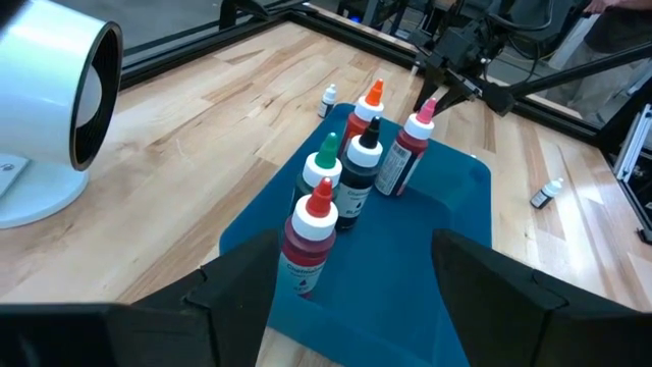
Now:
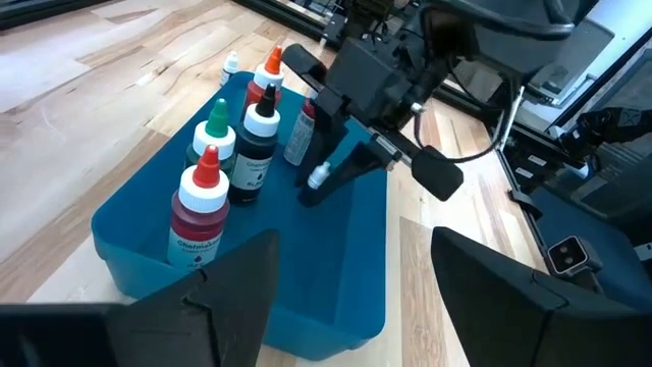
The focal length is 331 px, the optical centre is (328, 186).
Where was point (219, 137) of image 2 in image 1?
[328, 168]
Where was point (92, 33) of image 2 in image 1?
[214, 74]
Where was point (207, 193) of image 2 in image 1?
[318, 222]
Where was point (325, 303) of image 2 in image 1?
[422, 340]
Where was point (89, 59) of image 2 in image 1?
[212, 96]
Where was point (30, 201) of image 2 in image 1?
[166, 218]
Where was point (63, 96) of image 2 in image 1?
[192, 129]
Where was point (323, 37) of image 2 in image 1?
[415, 65]
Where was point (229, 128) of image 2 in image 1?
[337, 160]
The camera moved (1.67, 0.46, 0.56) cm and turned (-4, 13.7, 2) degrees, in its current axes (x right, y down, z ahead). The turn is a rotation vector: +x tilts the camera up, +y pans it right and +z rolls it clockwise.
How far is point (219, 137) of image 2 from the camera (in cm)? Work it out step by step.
Match in image 1: (328, 168)
Lens distortion: small
With the camera's turn undone = (328, 168) rotated by (4, -13.7, -2) degrees = (246, 145)
Disparity in x = 246 - 219 = 27 px
Pixels from centre = 246 - 328 = -82 px
Depth = (focal length × move right - pixels from centre × move ahead) / disparity = (331 × 1.67 - (-82) × 0.56) / 27 = (552.77 - (-45.92)) / 27 = 598.69 / 27 = 22.2 cm
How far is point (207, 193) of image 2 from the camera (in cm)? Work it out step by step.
Match in image 1: (318, 222)
Lens distortion: small
With the camera's turn undone = (318, 222) rotated by (4, -13.7, -2) degrees = (238, 201)
Disparity in x = 238 - 207 = 31 px
Pixels from centre = 238 - 328 = -90 px
Depth = (focal length × move right - pixels from centre × move ahead) / disparity = (331 × 1.67 - (-90) × 0.56) / 31 = (552.77 - (-50.4)) / 31 = 603.17 / 31 = 19.5 cm
